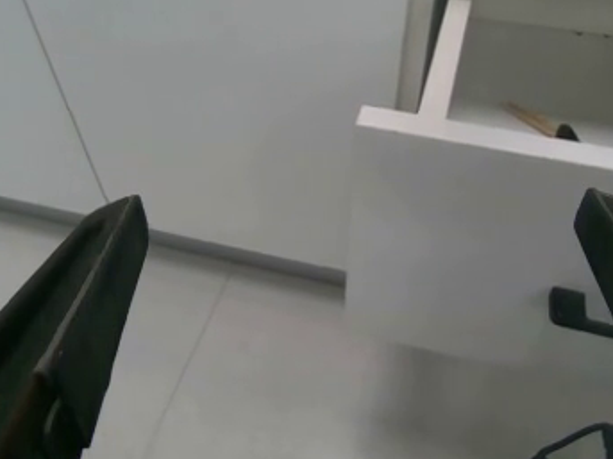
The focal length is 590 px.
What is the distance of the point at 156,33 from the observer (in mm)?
590

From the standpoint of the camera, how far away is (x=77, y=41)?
0.625m

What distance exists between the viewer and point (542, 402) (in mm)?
764

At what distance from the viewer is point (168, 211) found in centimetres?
80.5

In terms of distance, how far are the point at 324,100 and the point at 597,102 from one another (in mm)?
287

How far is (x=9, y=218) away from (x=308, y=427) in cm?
61.7

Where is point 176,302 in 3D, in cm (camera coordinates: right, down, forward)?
(-19.8, 10.9, 89.1)

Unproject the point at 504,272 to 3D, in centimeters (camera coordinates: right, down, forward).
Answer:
(12.7, 2.7, 37.6)

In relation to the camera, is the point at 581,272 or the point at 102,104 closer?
the point at 581,272

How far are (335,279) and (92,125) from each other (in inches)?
15.41

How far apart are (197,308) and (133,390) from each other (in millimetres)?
147

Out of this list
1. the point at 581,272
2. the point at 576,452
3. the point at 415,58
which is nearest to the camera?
the point at 581,272

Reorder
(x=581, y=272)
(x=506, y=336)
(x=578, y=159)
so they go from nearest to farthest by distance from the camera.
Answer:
(x=578, y=159) < (x=581, y=272) < (x=506, y=336)

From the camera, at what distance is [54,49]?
0.642m

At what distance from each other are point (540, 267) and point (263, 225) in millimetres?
455

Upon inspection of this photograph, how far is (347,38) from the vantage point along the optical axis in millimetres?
538

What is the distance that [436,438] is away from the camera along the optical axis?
0.745 meters

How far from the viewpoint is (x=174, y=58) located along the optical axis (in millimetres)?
607

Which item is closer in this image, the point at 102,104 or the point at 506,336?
the point at 506,336

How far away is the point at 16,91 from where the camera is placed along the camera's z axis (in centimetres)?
70.7

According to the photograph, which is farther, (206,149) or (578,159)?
(206,149)

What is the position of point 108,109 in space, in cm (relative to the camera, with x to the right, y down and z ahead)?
(-23.1, -14.0, 68.9)

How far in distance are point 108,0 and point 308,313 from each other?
49.1cm
